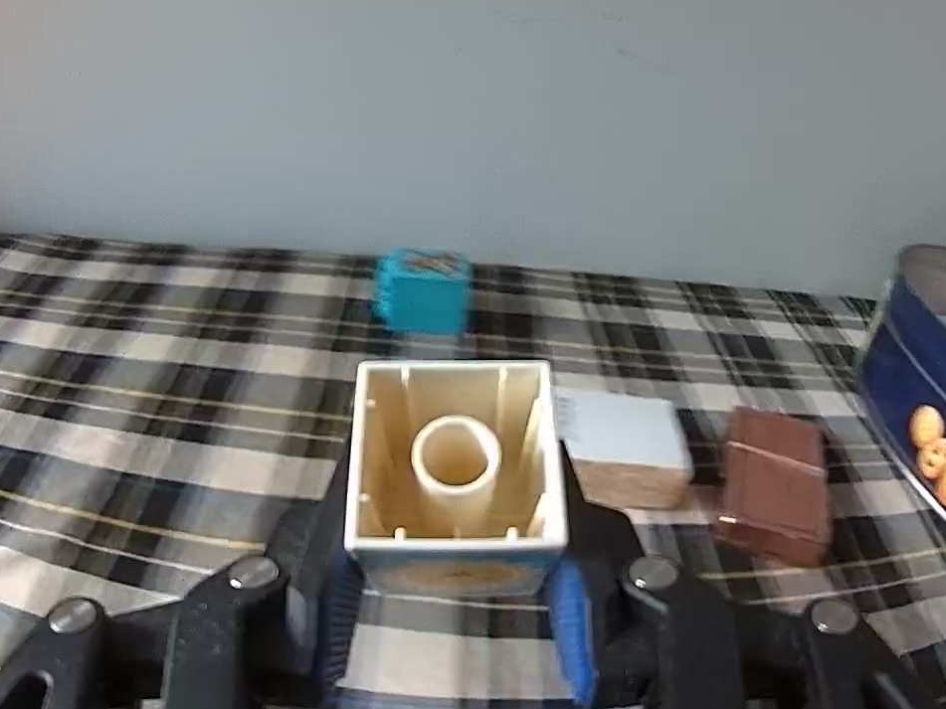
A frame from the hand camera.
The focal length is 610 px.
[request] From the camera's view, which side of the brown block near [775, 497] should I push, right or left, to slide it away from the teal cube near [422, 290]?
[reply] Left.
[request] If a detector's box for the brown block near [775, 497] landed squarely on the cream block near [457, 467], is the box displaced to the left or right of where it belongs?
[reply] Left.
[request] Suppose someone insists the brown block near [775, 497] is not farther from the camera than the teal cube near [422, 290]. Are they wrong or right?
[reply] Right.
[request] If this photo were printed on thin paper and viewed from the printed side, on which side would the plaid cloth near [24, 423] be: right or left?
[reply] Left.
